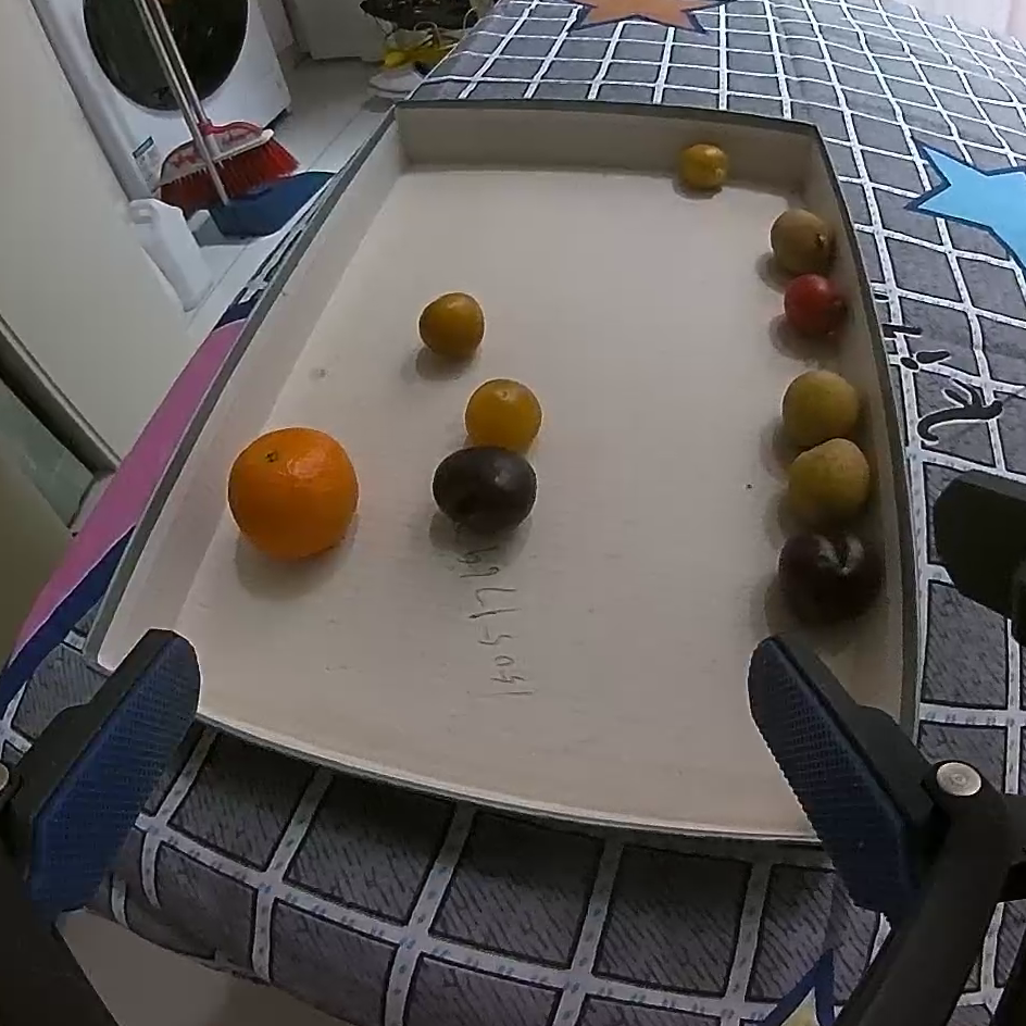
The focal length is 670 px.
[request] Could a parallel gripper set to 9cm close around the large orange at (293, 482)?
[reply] Yes
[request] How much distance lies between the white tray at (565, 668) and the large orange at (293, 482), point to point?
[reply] Approximately 8.9cm
